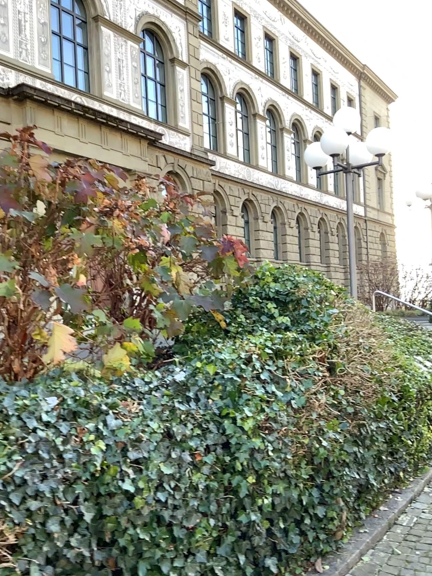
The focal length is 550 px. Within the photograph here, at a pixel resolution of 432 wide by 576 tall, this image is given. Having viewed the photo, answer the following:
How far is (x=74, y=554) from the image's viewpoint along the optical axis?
1920 mm

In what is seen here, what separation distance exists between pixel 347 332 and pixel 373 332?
2.29ft

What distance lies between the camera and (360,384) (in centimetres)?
405

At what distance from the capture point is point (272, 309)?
159 inches

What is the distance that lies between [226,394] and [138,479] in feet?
2.82

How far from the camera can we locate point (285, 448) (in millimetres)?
3097

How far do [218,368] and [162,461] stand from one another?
79 cm

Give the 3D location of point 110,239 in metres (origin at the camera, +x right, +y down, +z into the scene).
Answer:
(-0.59, -0.27, 3.07)

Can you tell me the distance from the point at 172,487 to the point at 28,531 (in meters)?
0.75

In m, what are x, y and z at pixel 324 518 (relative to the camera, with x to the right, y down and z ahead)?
(0.69, 1.46, 3.44)

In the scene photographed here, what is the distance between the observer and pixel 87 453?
2.17 m

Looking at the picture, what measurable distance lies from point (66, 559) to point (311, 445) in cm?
185

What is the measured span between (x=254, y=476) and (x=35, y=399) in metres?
1.29

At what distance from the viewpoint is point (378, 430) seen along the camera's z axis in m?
4.30

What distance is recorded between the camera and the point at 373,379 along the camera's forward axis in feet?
14.4

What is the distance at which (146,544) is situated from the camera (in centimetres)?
223

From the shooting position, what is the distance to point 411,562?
3.45 metres

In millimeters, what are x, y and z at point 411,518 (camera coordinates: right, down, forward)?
(1472, 1729, 4078)
